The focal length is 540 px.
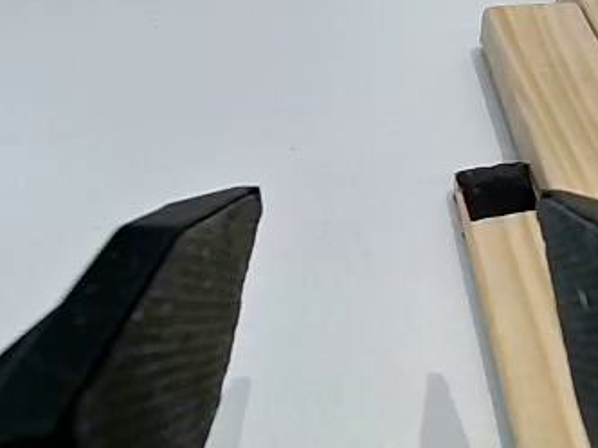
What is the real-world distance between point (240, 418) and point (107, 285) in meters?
0.096

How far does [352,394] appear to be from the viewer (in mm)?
150

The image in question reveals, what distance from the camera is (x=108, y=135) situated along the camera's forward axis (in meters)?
0.236

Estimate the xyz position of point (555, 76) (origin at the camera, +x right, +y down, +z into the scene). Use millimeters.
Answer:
(85, -49, 168)

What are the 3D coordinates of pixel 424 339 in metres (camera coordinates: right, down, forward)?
(0.035, 0.033, 0.153)

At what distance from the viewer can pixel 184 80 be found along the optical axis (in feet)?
0.810

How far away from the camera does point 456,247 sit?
0.167 metres

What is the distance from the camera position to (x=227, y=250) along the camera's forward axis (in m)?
0.091

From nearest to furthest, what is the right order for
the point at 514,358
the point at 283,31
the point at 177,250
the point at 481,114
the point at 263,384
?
the point at 177,250 → the point at 514,358 → the point at 263,384 → the point at 481,114 → the point at 283,31

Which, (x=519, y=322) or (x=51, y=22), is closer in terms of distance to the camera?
(x=519, y=322)

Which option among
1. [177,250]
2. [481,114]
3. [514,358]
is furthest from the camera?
[481,114]

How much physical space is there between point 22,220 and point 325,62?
128 mm

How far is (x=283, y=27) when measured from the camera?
25.3 centimetres

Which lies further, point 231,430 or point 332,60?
point 332,60

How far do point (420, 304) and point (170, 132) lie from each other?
12.6 centimetres

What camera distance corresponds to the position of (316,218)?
18.7cm

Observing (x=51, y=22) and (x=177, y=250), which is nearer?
(x=177, y=250)

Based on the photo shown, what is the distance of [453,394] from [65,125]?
19.1 cm

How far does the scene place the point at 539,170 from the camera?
0.151 metres

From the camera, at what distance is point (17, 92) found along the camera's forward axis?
26.7 cm

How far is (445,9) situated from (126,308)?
8.55 inches

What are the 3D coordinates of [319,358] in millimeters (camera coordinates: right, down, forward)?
(6, 38, 158)

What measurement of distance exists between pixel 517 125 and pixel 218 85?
129 millimetres
